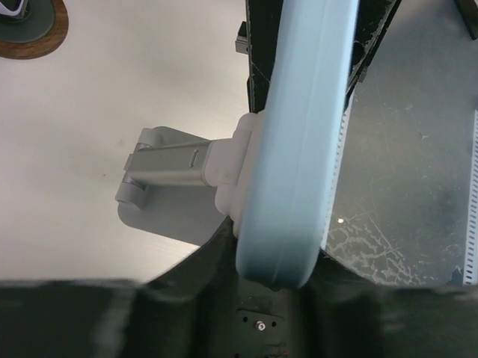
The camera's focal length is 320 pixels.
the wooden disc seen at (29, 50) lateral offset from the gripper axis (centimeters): 22.0 to the left
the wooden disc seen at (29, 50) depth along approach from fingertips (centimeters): 21.0
